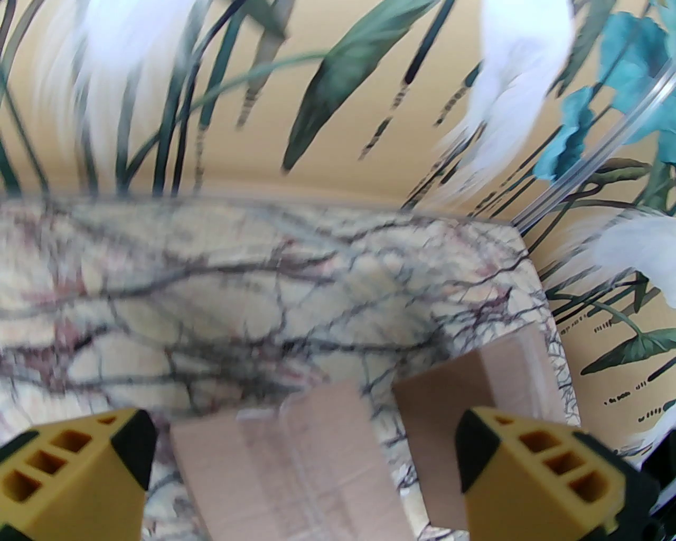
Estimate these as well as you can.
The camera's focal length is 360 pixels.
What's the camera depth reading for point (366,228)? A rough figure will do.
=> About 56 centimeters.
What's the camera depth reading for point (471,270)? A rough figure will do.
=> About 62 centimeters.
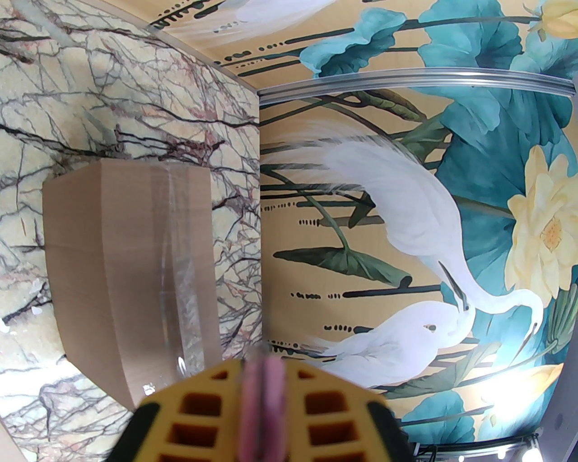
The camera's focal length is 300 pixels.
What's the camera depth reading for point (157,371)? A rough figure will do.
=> About 24 centimeters.
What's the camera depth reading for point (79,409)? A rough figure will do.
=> About 29 centimeters.
